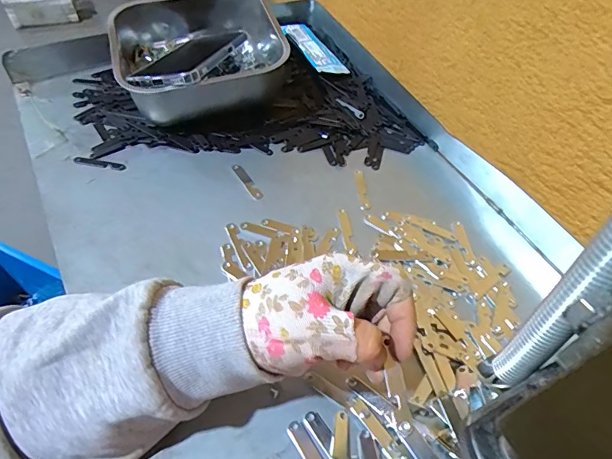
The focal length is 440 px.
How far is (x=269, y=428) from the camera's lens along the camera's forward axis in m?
0.30

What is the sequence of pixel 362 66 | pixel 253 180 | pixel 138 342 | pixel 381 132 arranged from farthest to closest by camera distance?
pixel 362 66 → pixel 381 132 → pixel 253 180 → pixel 138 342

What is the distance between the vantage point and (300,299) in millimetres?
234

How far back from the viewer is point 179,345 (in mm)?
244

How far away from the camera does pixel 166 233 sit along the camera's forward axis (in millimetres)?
399

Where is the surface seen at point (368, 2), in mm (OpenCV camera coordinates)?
(238, -863, 1688)

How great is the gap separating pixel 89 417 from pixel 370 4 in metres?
1.77

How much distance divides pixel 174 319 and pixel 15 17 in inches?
87.70

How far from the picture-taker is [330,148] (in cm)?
48.1

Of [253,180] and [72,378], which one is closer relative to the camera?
[72,378]

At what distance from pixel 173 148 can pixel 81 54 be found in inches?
7.80

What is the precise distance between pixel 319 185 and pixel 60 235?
24.3 centimetres

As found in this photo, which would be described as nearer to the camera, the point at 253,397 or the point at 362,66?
the point at 253,397

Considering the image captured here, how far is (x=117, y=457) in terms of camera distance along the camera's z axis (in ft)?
0.89

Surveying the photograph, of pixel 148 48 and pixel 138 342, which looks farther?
pixel 148 48

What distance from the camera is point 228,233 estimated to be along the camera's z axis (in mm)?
407

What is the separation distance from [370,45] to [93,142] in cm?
152.9

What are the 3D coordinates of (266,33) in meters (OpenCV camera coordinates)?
(-0.050, -0.246, 0.560)

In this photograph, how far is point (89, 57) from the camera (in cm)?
55.0

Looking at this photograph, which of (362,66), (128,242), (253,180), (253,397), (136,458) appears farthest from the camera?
(362,66)

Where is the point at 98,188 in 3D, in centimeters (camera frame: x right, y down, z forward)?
(-20.1, -3.9, 43.2)

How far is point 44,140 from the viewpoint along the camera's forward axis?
468 mm

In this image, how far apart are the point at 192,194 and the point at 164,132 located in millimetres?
93
